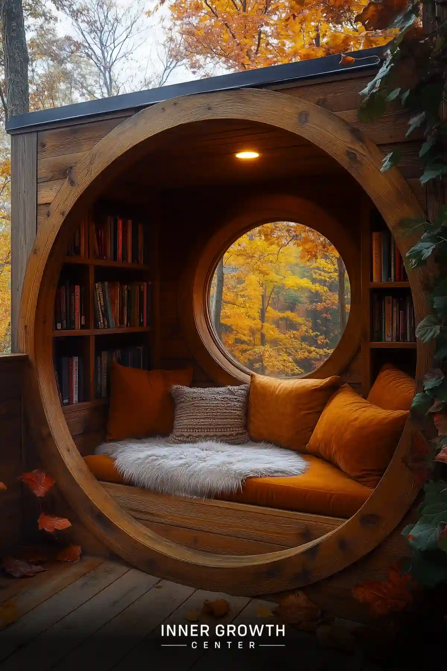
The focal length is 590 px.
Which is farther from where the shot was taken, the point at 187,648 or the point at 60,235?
the point at 60,235

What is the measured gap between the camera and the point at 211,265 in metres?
4.34

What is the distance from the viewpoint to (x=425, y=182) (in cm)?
216

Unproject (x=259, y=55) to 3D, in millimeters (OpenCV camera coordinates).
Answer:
(388, -2986, 6270)

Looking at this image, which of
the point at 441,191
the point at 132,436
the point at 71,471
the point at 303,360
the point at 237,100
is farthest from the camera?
the point at 303,360

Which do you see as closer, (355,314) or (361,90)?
(361,90)

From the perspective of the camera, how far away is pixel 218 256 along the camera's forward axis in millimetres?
4348

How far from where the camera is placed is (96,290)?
3.82 metres

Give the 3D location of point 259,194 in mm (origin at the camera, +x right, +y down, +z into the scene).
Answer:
(248, -975, 4047)

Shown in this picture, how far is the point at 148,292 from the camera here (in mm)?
4371

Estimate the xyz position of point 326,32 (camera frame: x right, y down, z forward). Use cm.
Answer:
(101, -298, 578)

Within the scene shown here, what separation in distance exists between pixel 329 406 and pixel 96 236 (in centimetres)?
185

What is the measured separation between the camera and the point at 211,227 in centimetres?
425

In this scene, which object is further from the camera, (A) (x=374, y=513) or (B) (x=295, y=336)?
(B) (x=295, y=336)

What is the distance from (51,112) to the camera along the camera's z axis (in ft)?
10.5

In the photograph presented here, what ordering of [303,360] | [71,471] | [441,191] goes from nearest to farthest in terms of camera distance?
[441,191] < [71,471] < [303,360]

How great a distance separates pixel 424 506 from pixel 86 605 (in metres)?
1.50

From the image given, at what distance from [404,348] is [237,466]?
1236mm

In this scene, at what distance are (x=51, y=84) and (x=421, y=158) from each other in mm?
6807

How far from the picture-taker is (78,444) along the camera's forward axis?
3.61 metres

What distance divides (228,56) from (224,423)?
4.65 metres

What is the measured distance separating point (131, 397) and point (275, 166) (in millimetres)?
1719

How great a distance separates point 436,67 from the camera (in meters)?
2.06
